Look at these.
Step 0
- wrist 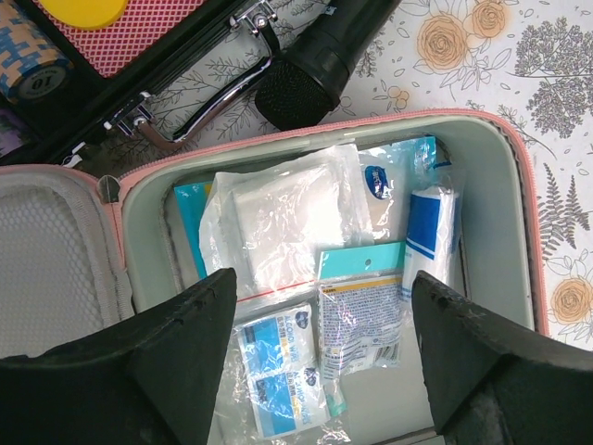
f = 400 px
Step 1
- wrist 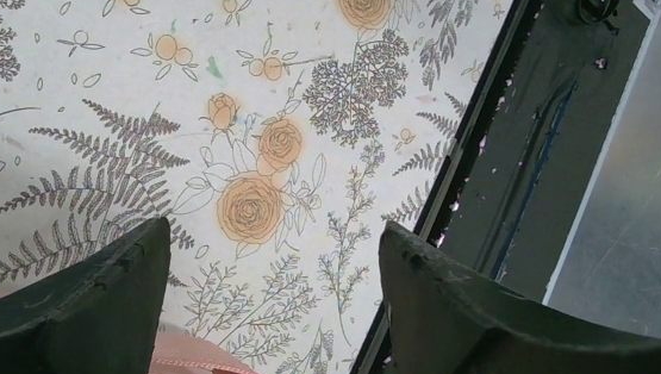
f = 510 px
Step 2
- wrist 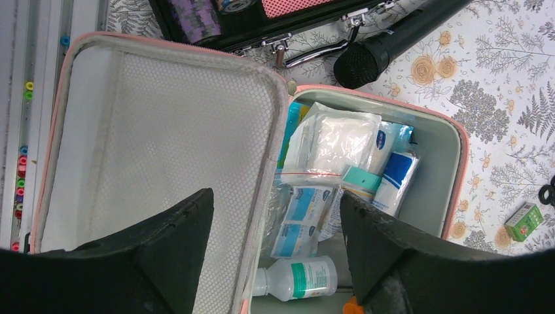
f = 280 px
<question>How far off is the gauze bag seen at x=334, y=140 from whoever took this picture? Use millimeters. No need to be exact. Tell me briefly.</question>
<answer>Around 308 millimetres.</answer>
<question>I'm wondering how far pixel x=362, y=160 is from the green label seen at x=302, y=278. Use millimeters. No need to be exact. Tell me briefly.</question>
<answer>~151 millimetres</answer>
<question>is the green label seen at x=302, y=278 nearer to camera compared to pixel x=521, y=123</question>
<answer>Yes.</answer>
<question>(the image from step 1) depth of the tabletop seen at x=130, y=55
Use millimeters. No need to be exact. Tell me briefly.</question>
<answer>Roughly 246 millimetres from the viewpoint.</answer>
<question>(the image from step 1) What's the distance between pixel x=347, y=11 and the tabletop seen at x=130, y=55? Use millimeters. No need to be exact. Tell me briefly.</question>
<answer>Estimated: 133 millimetres.</answer>
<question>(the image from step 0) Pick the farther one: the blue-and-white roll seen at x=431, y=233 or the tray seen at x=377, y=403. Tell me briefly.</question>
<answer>The tray, by depth.</answer>
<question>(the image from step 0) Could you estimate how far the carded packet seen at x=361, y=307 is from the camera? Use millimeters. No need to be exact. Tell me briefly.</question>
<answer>Close to 265 millimetres.</answer>
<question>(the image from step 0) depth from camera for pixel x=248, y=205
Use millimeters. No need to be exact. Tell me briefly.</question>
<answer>Roughly 241 millimetres from the viewpoint.</answer>
